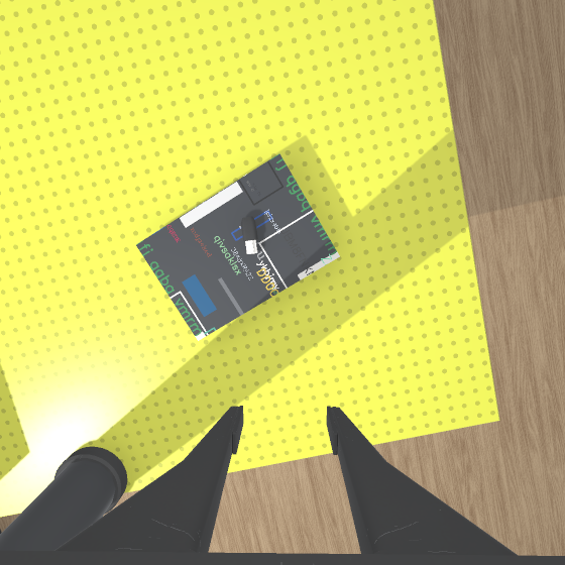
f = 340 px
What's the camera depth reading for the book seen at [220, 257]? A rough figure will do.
40 cm
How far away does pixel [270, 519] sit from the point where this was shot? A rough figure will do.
117 cm
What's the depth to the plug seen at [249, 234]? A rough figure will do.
38 cm
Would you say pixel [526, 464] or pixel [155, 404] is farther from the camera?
Pixel [526, 464]
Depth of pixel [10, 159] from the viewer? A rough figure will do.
42 cm
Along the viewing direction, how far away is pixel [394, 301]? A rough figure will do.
43 cm
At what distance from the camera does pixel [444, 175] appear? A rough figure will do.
41 cm
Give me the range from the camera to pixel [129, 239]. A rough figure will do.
43 cm
